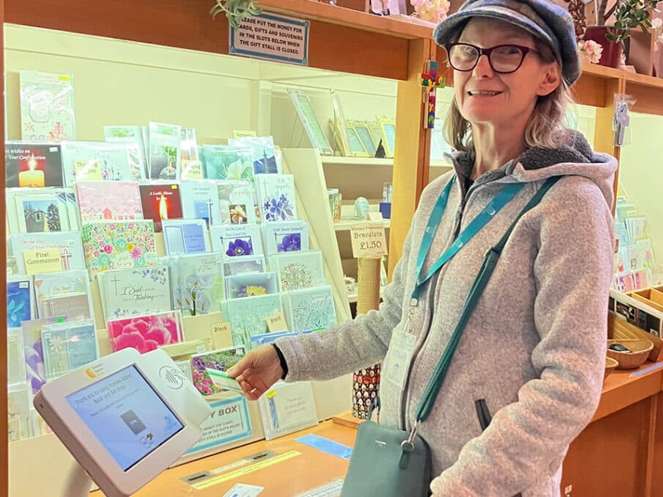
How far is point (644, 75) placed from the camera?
10.3 feet

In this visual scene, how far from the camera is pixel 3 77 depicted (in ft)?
4.00

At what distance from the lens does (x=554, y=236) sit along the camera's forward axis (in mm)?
1265

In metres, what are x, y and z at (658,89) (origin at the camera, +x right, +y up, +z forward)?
(1.54, 0.75, 3.36)

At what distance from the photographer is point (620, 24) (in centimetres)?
306

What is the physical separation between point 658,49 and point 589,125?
0.73 meters

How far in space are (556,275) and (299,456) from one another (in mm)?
1101

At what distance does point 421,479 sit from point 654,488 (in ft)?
6.99

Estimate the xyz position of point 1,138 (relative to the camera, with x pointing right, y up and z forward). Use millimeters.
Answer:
(-561, 187, 1217)

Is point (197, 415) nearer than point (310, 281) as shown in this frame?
Yes

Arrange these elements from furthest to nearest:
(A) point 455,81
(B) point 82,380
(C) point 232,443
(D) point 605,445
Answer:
(D) point 605,445 > (C) point 232,443 > (A) point 455,81 > (B) point 82,380

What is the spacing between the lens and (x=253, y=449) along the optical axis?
6.89 ft

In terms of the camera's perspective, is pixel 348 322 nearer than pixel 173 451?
No

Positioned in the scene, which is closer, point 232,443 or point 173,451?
point 173,451

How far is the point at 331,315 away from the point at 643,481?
1534mm

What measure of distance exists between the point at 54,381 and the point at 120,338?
73 cm

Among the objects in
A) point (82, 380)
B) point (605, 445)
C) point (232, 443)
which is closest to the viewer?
point (82, 380)

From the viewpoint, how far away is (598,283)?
1232 mm

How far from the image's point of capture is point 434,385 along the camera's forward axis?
4.39 ft

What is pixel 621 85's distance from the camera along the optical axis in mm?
3007

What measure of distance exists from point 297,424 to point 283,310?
1.21ft

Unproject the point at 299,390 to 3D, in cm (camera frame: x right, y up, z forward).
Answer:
(-10, -45, 228)

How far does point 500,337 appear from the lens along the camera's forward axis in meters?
1.31
